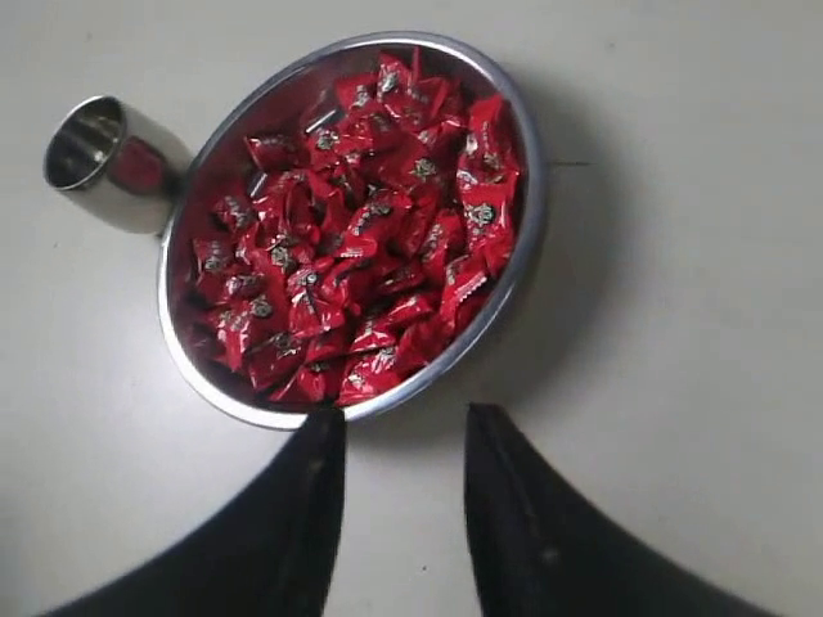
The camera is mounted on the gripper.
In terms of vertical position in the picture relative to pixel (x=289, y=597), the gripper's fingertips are further up.
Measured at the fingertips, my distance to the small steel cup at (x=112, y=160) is 33.1 centimeters.
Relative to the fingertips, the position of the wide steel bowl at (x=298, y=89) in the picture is higher.
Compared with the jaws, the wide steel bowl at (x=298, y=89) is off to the left.
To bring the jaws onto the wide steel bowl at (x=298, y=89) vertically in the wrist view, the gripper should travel 4.6 centimeters up.
